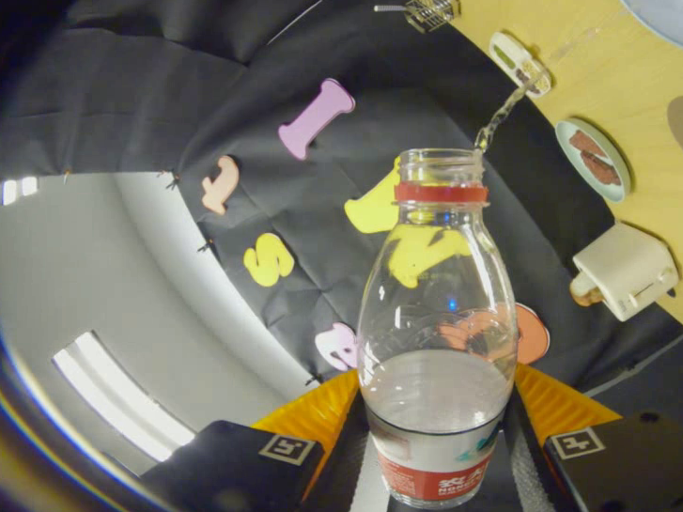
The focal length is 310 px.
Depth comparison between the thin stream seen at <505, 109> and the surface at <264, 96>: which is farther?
the surface at <264, 96>
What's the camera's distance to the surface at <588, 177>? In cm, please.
45 cm
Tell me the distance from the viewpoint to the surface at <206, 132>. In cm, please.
119 cm
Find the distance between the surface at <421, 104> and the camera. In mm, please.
708 mm
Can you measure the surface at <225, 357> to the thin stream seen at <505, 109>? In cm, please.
194 cm
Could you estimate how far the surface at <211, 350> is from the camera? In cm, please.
167 cm
